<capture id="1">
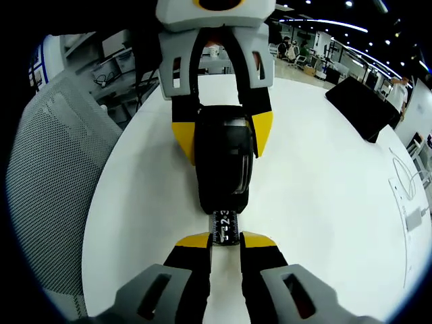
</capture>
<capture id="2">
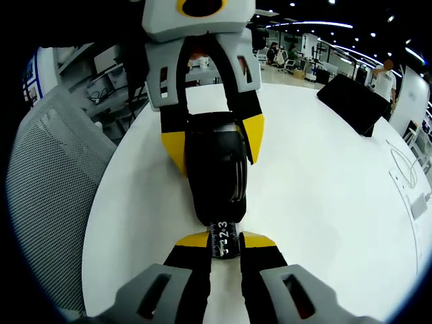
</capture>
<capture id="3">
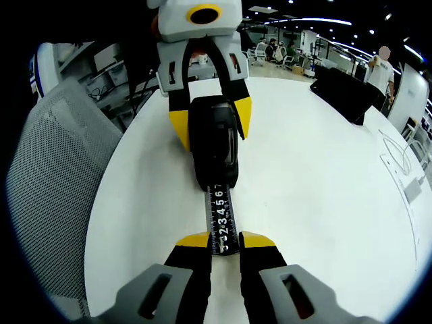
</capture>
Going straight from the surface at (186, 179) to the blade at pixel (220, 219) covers 7.1 centimeters.
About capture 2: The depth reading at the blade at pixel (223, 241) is 10.7 centimeters.
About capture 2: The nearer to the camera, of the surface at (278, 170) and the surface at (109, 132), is the surface at (278, 170).
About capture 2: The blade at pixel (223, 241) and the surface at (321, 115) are 35.8 centimeters apart.
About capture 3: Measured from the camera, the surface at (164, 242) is 12.2 centimeters away.
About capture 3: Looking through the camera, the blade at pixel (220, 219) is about 12.7 centimeters away.
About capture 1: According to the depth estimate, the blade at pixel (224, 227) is 12.1 centimeters from the camera.
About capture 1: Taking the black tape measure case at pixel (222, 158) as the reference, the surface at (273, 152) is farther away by 9.7 centimeters.
